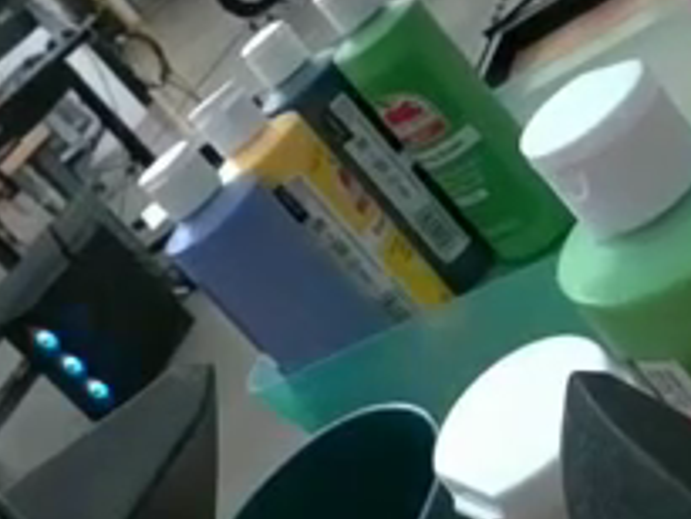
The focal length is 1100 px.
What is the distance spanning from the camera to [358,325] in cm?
45.6

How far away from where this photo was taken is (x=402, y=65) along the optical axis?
1.635 ft

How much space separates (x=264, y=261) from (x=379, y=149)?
0.352 feet

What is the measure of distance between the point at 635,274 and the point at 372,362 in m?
0.25

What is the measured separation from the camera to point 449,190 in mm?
527

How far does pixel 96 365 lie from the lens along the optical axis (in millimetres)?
3330

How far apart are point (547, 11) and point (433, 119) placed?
0.32m

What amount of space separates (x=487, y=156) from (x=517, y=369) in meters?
0.38

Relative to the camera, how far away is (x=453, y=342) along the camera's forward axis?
1.376 feet

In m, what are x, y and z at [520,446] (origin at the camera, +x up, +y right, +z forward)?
(-0.022, 0.021, 0.130)

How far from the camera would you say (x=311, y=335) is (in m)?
0.45

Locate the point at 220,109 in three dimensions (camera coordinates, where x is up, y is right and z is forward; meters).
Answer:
(0.067, -0.056, 0.488)

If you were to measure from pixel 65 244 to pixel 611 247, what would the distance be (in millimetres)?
3315

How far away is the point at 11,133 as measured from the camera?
10.807 ft

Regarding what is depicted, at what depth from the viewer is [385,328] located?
468 mm

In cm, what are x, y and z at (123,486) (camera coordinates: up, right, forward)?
(-1.6, -1.6, 7.7)

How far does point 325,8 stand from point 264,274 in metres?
0.15

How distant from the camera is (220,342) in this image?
11.360 ft
